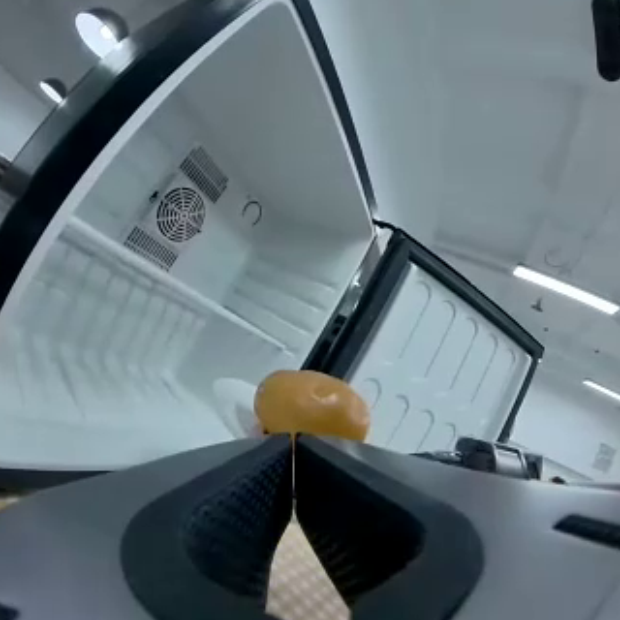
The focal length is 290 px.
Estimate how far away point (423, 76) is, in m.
2.170
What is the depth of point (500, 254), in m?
3.822
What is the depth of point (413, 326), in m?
0.463
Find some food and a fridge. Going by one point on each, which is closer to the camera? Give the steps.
Food: pixel (316, 403), depth: about 21.2 cm
Fridge: pixel (183, 239), depth: about 44.4 cm
Comparison: 21.2 < 44.4
Closer to the camera: food
